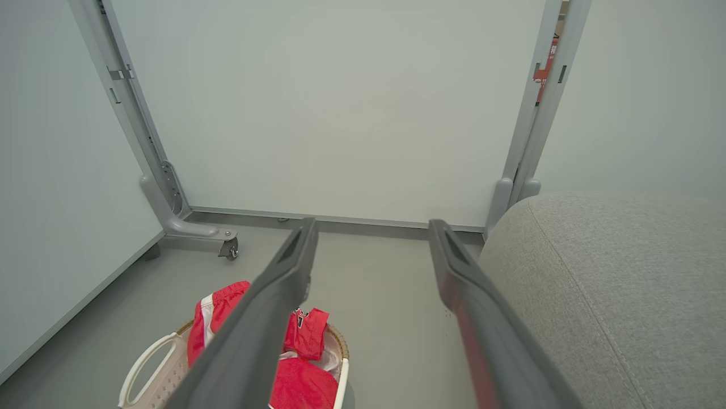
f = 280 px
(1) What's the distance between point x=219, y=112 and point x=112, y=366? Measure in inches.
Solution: 24.6 in
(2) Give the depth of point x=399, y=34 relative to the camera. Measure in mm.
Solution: 591 mm
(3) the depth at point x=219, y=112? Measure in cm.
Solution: 73.6 cm
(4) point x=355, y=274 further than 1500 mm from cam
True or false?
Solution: False
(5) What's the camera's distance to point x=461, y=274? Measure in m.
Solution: 0.082 m
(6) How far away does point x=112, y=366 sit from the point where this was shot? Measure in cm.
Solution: 55.6 cm
